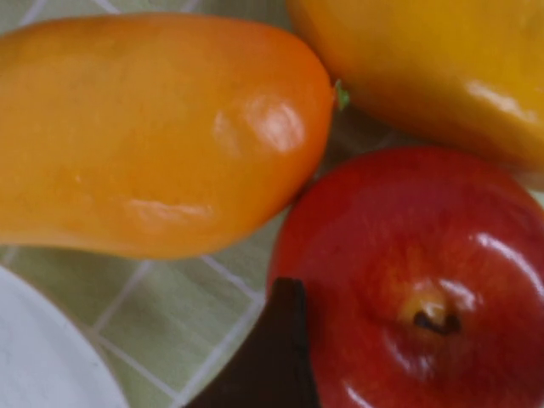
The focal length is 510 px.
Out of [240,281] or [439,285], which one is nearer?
[439,285]

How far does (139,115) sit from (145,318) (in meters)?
0.09

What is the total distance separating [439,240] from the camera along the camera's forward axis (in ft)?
0.35

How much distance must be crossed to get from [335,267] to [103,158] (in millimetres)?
60

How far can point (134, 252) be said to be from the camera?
5.35 inches

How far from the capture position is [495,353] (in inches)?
4.13

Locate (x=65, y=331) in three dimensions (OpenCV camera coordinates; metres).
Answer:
(-0.072, 0.043, 0.185)

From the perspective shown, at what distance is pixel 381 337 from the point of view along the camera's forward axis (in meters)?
0.11

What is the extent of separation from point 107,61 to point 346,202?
64mm

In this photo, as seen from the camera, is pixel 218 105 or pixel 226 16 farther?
pixel 226 16

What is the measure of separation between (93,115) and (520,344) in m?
0.11

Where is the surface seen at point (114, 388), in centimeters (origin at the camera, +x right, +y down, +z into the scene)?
(-5.4, 6.2, 18.1)

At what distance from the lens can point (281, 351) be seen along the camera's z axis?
0.262 ft

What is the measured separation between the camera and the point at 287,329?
8.7 cm

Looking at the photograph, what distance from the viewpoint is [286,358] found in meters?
0.08

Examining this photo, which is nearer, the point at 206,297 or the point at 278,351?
the point at 278,351

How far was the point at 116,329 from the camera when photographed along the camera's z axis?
189 mm

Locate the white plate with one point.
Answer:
[35,365]
